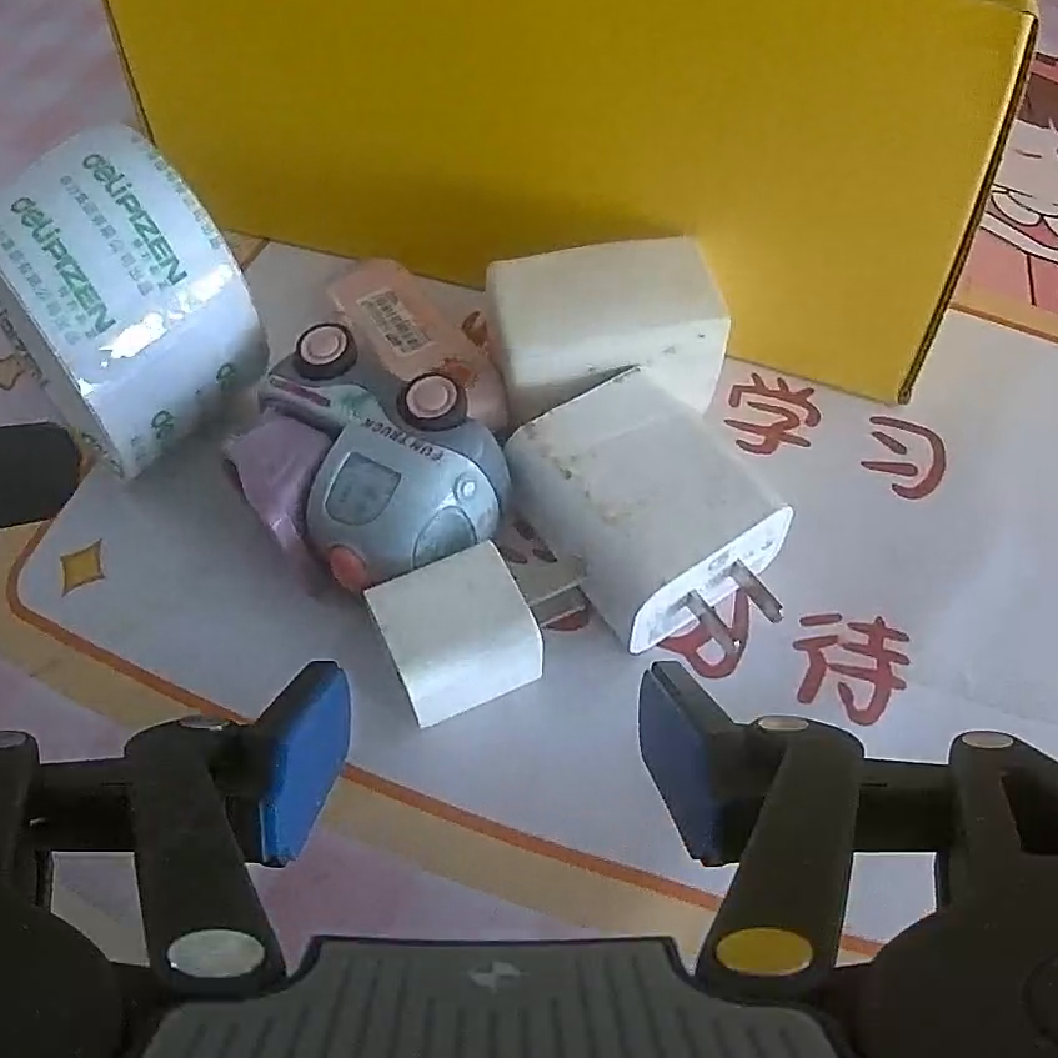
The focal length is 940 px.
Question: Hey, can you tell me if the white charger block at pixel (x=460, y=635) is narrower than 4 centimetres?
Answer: Yes

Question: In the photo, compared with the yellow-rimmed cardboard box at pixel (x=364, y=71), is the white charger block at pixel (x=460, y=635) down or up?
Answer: down

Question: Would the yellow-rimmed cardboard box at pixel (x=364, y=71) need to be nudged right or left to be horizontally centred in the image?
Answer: right

